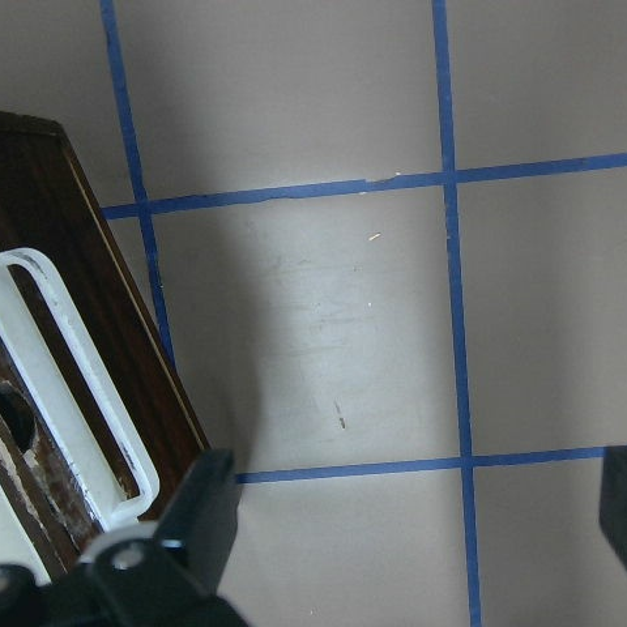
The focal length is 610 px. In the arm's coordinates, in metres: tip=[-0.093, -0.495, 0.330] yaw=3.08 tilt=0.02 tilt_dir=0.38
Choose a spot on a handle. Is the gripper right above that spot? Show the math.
Handle: at (56, 366)
Going straight down, the gripper lands at: (404, 271)
Offset right in the image: about -0.202 m
Offset up in the image: about -0.030 m
Image right, in the arm's axes = (cos(yaw), sin(yaw)) = (cos(3.08), sin(3.08)) = (-0.998, 0.062)
Image up, in the arm's axes = (-sin(yaw), cos(yaw)) = (-0.062, -0.998)
Move = offset right * image right + offset up * image up = -0.202 * (-0.998, 0.062) + (-0.030) * (-0.062, -0.998) = (0.203, 0.017) m
Target = tip + move = (-0.093, -0.495) + (0.203, 0.017) = (0.110, -0.478) m
Length of the move = sqrt(0.203^2 + 0.017^2) = 0.204 m
Lined up (within 0.02 m)? 0.204 >= 0.02, so no
